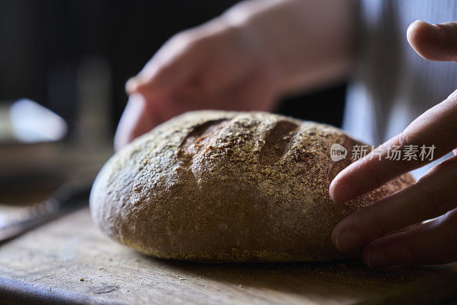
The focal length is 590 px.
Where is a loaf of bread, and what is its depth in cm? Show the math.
Pixel: (229, 189)
Edge pixels: (90, 195), (412, 182)
Apparent span = sqrt((412 - 90)^2 + (195 - 182)^2) = 322 px
Physical span ≈ 22.5 cm
Depth = focal length * physical span / apparent span = 590 * 22.5 / 322 = 41.2 cm
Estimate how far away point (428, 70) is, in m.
0.539
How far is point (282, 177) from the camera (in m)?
0.400
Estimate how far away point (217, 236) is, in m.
0.400
